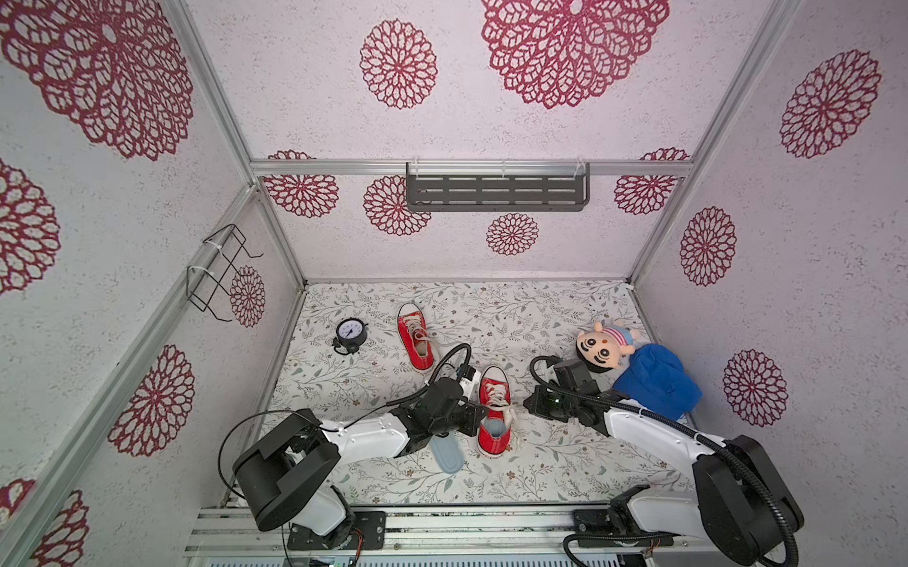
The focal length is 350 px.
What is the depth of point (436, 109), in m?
0.85
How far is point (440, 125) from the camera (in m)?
0.88
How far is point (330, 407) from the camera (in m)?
0.94
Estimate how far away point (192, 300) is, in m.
0.71
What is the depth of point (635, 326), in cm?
111.6
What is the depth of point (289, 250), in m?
1.15
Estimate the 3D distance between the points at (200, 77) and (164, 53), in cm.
7.6
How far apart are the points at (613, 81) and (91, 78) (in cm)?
97.8
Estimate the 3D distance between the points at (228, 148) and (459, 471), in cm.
97.8
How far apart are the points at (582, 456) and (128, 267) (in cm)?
100.9
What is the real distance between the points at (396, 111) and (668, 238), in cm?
88.7
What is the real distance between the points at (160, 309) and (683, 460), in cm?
92.0
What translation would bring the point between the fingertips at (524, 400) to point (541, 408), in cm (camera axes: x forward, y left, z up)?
-10.5, -1.8, 1.0
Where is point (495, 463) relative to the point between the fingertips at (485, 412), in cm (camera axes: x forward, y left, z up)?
-0.6, -2.3, -12.1
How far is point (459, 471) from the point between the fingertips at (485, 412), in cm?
15.1
